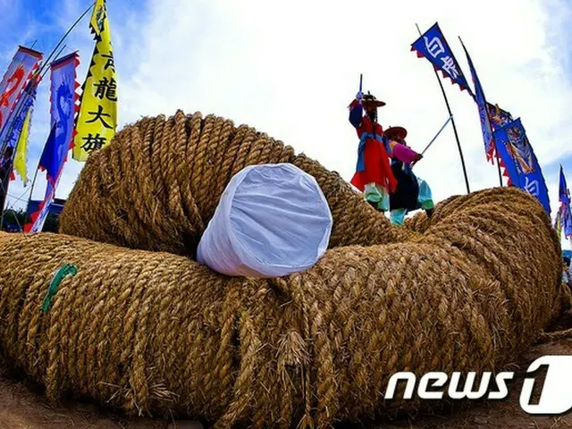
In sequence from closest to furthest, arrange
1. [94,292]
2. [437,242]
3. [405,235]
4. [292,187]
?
[292,187] → [94,292] → [437,242] → [405,235]

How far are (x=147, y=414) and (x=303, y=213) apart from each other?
0.75m

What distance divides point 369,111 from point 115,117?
13.1 ft

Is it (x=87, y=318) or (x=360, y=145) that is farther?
(x=360, y=145)

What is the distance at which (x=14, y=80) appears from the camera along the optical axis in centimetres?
797

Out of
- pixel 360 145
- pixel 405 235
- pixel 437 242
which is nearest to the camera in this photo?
pixel 437 242

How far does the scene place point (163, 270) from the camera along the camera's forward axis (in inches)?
61.6

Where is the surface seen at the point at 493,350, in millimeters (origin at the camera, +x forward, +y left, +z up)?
(1604, -675, -443)

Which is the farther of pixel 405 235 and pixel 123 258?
pixel 405 235

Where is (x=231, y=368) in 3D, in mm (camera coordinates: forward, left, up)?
(1376, 151, -429)

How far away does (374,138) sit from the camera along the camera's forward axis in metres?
4.45

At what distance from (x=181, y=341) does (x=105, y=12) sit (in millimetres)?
7684

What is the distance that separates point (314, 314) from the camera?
55.5 inches

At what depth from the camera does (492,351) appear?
1598 millimetres

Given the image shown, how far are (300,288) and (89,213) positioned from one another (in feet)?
3.70

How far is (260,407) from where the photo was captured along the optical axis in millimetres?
1352

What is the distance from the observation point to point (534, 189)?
7555mm

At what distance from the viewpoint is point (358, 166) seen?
4395mm

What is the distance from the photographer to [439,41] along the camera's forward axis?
6918 millimetres

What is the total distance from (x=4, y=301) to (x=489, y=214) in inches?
72.7

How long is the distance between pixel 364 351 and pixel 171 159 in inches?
43.7

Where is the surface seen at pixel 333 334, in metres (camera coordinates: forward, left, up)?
(1.41, -0.14, -0.34)

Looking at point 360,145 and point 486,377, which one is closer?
point 486,377
